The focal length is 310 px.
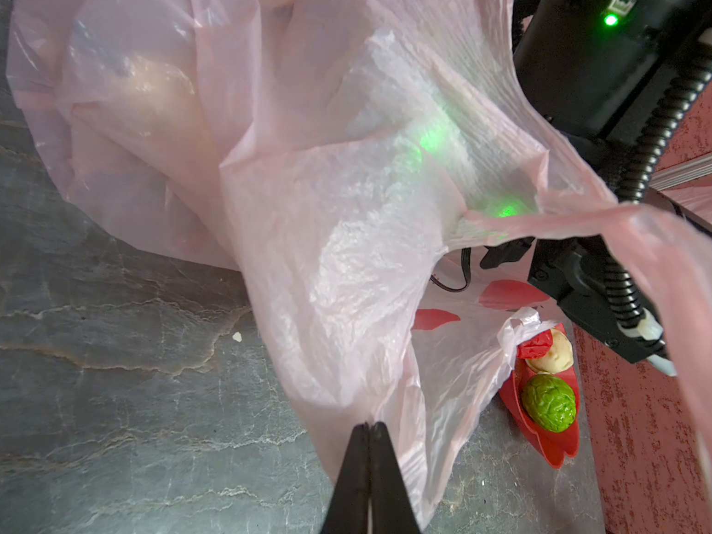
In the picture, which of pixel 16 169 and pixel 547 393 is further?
pixel 547 393

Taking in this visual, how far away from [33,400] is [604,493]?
0.922 metres

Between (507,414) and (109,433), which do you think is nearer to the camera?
(109,433)

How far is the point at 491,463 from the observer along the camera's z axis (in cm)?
37.9

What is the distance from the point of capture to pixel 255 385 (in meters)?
0.217

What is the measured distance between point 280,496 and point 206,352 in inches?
4.05

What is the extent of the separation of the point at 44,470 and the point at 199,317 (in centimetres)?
9.0

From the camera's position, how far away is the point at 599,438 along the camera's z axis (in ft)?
2.218

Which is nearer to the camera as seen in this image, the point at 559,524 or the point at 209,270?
the point at 209,270

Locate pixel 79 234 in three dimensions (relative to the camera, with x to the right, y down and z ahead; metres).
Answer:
(-0.149, -0.017, 0.175)

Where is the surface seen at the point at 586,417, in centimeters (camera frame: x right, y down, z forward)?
(50.6, 30.7, 65.9)

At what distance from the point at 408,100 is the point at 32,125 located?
203 millimetres

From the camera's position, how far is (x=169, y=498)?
174 millimetres

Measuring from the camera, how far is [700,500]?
544 millimetres

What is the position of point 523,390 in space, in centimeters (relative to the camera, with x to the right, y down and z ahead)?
(25.1, 17.2, 45.5)

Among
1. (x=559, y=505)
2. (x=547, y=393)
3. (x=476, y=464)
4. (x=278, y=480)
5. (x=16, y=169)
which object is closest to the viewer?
(x=16, y=169)

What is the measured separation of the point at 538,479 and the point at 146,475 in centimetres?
50.7

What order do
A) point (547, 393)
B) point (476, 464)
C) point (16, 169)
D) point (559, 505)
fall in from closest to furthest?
point (16, 169) → point (476, 464) → point (547, 393) → point (559, 505)

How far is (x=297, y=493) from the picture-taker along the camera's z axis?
0.219m

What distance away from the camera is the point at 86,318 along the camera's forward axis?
16.9cm

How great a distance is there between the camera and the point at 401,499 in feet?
0.217

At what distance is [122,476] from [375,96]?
0.674ft

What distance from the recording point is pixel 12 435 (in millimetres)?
145
